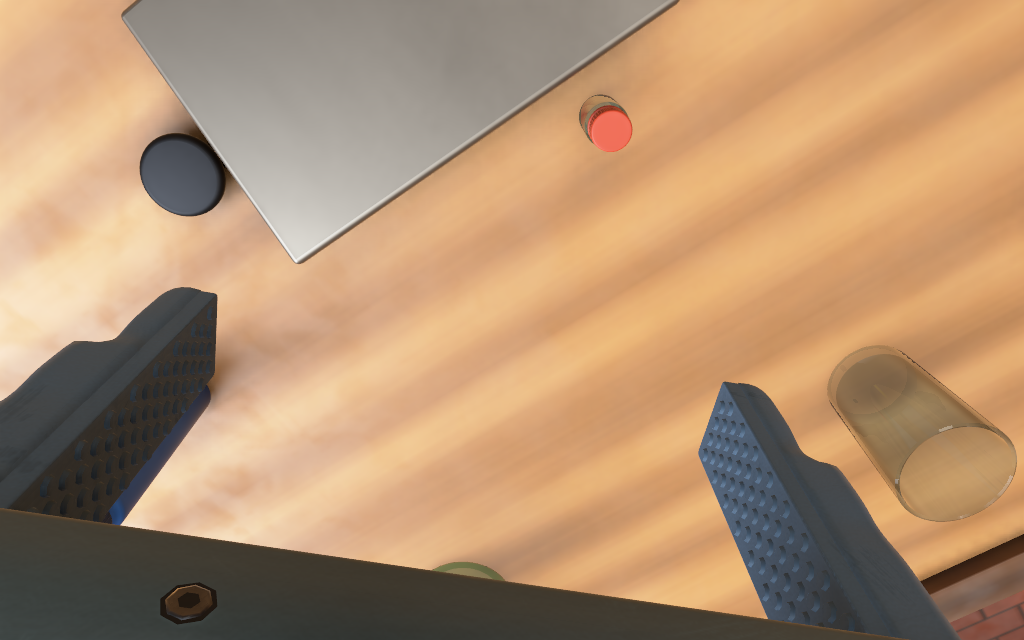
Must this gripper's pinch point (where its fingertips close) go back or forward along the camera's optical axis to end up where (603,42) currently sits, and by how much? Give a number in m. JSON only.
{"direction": "forward", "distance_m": 0.131}

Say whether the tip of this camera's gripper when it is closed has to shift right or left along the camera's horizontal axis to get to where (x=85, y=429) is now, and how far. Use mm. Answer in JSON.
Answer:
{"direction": "left", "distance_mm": 52}

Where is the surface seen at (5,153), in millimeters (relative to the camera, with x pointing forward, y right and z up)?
(359, -248, 81)

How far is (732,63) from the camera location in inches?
13.54

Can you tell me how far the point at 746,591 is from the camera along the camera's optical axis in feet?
1.555

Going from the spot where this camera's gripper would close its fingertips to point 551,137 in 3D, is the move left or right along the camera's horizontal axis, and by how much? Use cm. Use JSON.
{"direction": "right", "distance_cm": 2.9}

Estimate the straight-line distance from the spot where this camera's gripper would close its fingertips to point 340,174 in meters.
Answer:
0.185

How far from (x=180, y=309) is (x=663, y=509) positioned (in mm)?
362

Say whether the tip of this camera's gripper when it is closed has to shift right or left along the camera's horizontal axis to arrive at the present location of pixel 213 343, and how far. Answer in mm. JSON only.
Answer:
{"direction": "left", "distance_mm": 55}

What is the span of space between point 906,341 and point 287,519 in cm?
37.4

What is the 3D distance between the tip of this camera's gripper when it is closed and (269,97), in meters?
0.209

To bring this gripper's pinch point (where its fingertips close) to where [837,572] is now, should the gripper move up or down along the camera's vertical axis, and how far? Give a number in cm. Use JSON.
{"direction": "down", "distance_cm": 2.5}

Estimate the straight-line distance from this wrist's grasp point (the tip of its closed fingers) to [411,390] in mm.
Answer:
256

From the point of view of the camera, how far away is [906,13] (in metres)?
0.336

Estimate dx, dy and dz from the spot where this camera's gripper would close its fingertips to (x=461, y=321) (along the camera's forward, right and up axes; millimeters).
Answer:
(233, -18, 12)

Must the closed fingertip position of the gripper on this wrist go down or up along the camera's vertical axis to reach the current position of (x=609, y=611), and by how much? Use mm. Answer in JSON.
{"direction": "down", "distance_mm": 17}

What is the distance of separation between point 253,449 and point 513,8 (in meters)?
0.285

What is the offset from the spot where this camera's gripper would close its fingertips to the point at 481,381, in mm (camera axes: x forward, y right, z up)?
(248, -8, -22)

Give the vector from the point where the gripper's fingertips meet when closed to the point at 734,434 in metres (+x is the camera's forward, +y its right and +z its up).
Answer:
(-0.011, 0.056, -0.011)

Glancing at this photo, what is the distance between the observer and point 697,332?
0.400 meters
